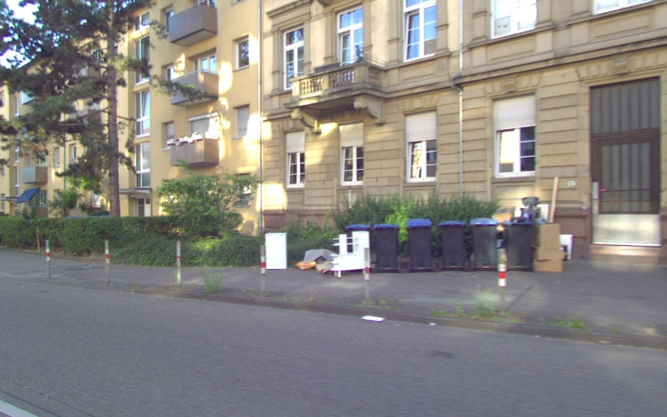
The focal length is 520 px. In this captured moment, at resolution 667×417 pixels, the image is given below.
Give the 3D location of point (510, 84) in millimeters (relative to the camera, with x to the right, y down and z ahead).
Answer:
(4513, -3108, 14066)

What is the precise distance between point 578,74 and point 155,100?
18802 mm

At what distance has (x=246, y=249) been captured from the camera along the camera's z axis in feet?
44.6

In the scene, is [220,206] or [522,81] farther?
[220,206]

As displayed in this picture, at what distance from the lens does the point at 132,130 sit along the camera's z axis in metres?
26.6

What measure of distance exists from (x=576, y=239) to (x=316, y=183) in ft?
27.6

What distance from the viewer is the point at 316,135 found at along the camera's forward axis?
18408mm

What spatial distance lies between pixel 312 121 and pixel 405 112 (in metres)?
3.33

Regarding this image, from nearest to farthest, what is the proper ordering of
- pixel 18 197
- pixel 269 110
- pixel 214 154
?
pixel 269 110, pixel 214 154, pixel 18 197

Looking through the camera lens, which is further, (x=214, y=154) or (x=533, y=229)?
(x=214, y=154)

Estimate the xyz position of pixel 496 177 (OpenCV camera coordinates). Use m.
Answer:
(4.28, -0.80, 14.45)

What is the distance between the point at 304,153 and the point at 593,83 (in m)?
9.18

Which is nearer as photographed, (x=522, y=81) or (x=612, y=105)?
(x=612, y=105)

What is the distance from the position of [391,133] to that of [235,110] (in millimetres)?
7760

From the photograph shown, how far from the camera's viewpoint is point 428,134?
52.8 feet

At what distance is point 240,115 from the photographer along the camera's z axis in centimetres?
2116

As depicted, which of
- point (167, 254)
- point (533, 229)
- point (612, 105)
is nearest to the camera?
point (533, 229)

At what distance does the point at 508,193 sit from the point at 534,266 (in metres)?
3.28

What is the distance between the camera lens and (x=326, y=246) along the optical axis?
13262 mm

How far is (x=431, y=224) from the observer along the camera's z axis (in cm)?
1164

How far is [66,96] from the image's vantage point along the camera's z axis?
57.5 feet

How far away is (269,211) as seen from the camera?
1971 cm

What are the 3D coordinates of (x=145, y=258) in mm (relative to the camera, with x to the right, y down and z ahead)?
(-5274, 1365, 13958)
